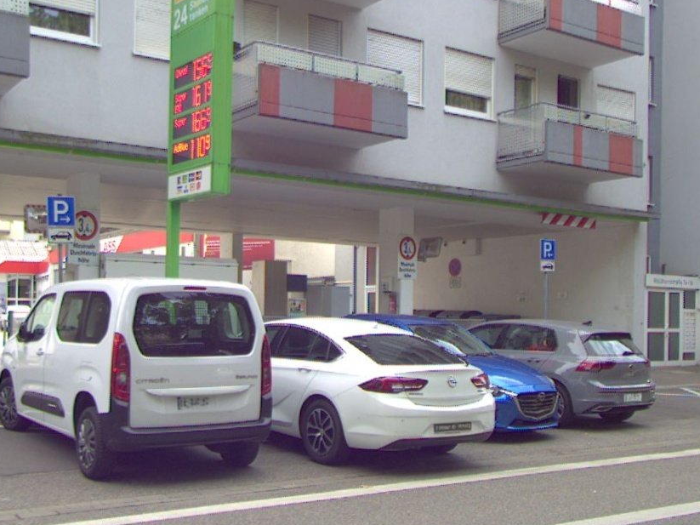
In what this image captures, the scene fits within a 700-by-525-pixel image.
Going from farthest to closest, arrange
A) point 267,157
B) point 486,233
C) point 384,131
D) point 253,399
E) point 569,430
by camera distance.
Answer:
point 486,233
point 384,131
point 267,157
point 569,430
point 253,399

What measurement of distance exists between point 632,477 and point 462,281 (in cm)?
2018

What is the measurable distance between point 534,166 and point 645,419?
9.53 metres

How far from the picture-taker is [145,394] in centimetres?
732

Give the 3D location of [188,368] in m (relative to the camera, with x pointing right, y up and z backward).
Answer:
(-1.49, -0.93, -7.55)

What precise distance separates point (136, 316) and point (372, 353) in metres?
2.56

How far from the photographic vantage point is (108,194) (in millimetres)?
19214

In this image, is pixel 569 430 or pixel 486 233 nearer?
pixel 569 430

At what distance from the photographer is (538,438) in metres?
10.4

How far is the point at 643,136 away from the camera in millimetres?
26344

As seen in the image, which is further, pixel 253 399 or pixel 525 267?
pixel 525 267

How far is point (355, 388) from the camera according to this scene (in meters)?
8.44

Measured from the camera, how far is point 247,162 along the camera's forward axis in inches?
618

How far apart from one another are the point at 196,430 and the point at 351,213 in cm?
1591

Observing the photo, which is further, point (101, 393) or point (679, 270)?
point (679, 270)

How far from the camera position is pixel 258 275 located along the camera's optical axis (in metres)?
17.6

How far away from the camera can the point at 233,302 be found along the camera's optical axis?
8048 millimetres

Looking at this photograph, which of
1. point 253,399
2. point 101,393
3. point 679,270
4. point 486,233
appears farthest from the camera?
point 486,233

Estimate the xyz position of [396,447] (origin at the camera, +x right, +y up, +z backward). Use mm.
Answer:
(502, -1997, -9415)

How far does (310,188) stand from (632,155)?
8225 millimetres

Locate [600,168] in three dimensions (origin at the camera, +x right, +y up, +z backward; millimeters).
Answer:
(6010, 2173, -21541)

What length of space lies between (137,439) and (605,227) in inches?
760

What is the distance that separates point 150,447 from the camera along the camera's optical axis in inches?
347
